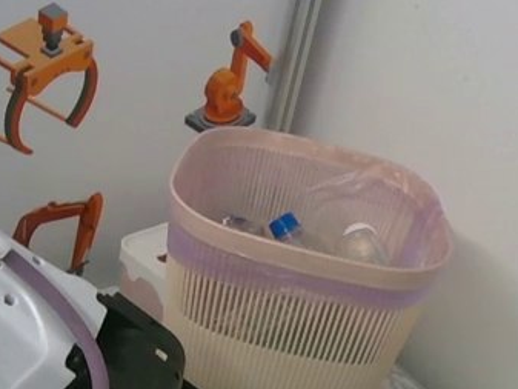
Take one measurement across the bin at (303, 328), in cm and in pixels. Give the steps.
Physical span ≈ 22.2 cm
Edges: (169, 234), (396, 355)
Span in pixels = √((396 − 169)² + (355 − 234)²) = 257 px
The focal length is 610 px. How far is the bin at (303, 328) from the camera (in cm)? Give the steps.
Distance from the camera = focal length × physical span ÷ span in pixels = 610 × 22.2 ÷ 257 = 52.7 cm
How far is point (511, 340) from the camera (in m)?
0.756
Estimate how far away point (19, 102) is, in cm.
72.8
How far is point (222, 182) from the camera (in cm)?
66.8
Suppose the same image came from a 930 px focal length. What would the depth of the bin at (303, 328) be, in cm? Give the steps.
Distance from the camera = focal length × physical span ÷ span in pixels = 930 × 22.2 ÷ 257 = 80.3 cm
